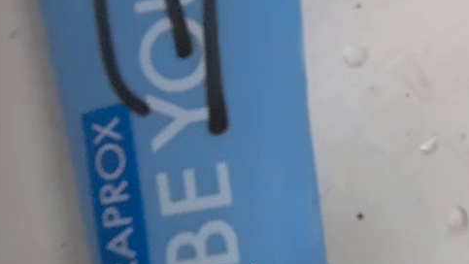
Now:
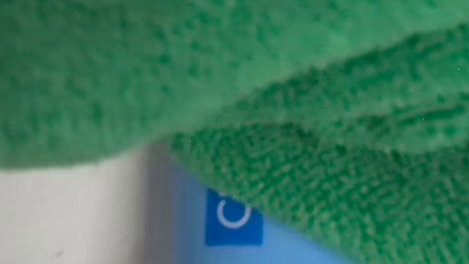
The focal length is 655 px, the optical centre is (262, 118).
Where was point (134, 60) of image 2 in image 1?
moved
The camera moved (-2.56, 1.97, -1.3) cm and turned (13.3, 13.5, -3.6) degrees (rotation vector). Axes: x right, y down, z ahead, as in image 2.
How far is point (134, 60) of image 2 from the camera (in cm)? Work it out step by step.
In image 1: it moved, so can't triangulate
Depth by eye ≈ 6.2 cm
